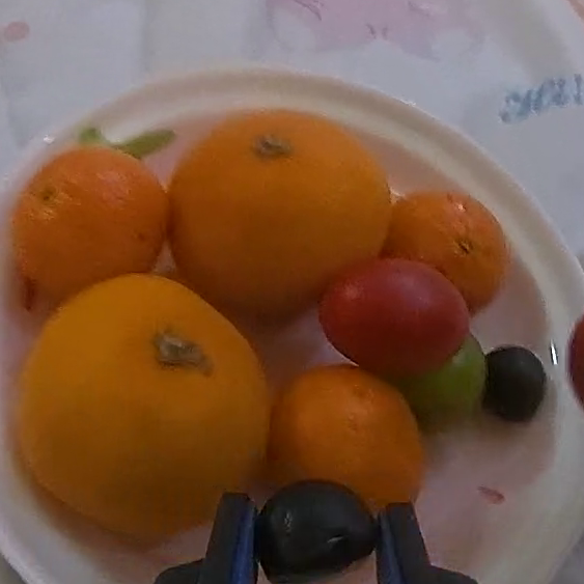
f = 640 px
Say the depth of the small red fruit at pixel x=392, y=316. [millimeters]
158 millimeters
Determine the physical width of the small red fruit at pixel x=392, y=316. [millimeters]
36 millimeters
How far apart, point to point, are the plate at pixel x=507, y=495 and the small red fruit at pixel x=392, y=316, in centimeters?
6.9 centimeters
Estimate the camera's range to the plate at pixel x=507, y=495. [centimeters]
18.2 centimeters
